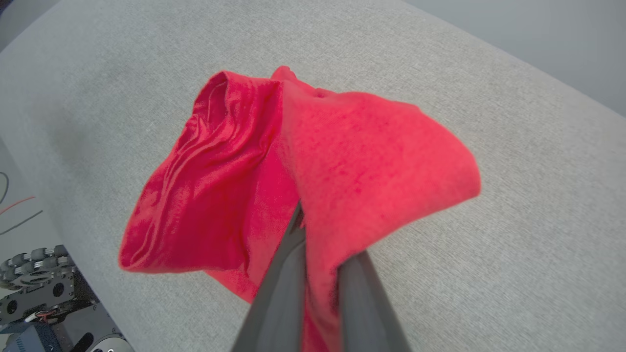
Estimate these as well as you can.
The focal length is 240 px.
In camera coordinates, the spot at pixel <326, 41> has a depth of 28 centimeters.
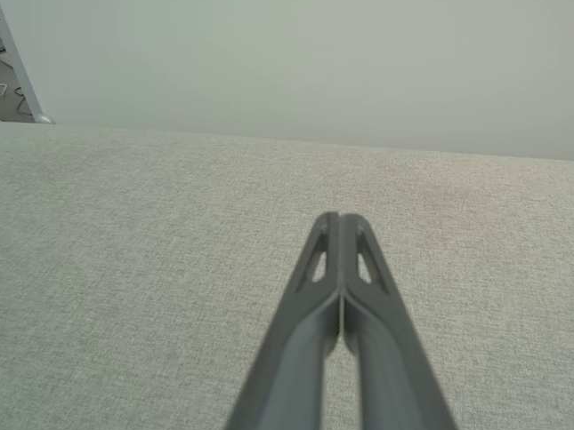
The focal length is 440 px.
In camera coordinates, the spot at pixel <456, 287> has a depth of 28 centimeters.
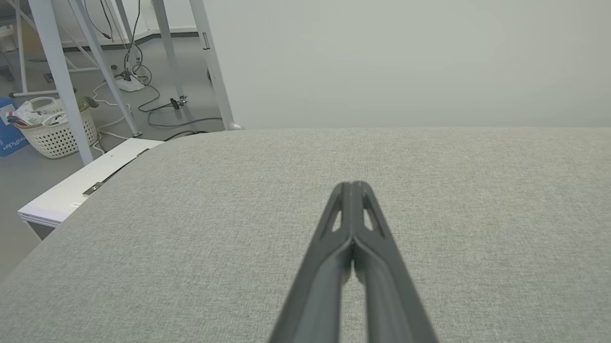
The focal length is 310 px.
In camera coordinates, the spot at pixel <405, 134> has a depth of 43 centimeters.
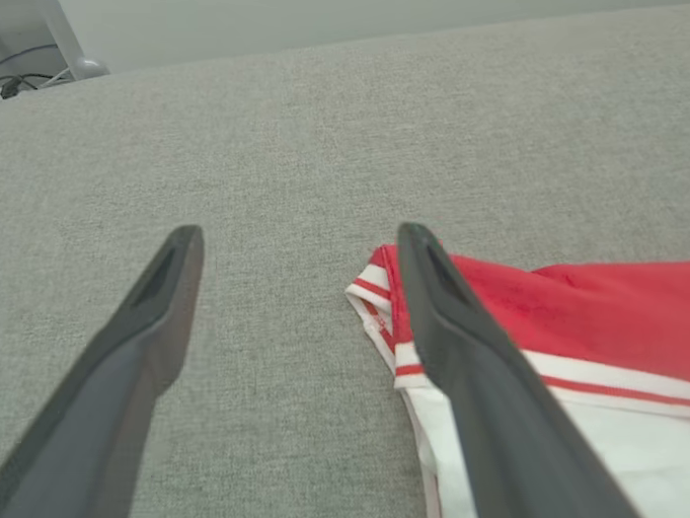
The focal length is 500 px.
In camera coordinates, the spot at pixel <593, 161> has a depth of 27 centimeters.
